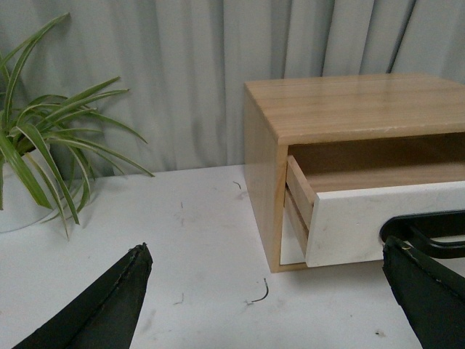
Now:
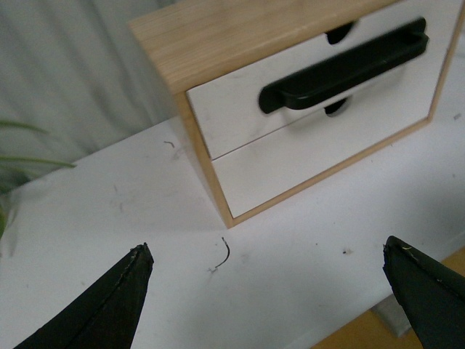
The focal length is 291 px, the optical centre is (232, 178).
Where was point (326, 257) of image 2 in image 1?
[358, 331]
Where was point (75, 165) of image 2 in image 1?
[153, 175]
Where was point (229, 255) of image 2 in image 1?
[267, 296]
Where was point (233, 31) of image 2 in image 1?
[334, 113]
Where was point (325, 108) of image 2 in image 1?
hidden
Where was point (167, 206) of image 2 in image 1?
[222, 235]
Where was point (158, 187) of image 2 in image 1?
[218, 217]
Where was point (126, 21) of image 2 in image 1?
[242, 80]
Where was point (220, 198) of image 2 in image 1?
[277, 241]
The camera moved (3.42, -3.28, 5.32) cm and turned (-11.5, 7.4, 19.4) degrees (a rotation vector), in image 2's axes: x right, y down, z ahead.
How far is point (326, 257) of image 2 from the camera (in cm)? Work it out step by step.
Match in image 1: (358, 331)
Lens distortion: small
Corrected for the turn = (358, 331) rotated by (11.5, -7.4, -19.4) degrees = (339, 220)
Disparity in y = 220 − 257 = -37 px
Pixels from centre = 220 − 178 = 42 px
Depth = (focal length × move down − pixels from centre × move ahead) ÷ disparity = (291 × (-3.28) − 42 × 5.32) ÷ (-37) = (-954.48 − 223.44) ÷ (-37) = -1177.92 ÷ (-37) = 31.8 cm
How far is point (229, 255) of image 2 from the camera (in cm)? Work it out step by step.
Match in image 1: (267, 296)
Lens distortion: small
Corrected for the turn = (267, 296) rotated by (11.5, -7.4, -19.4) degrees = (254, 221)
Disparity in y = 221 − 255 = -34 px
Pixels from centre = 221 − 178 = 43 px
Depth = (focal length × move down − pixels from centre × move ahead) ÷ disparity = (291 × (-3.28) − 43 × 5.32) ÷ (-34) = (-954.48 − 228.76) ÷ (-34) = -1183.24 ÷ (-34) = 34.8 cm
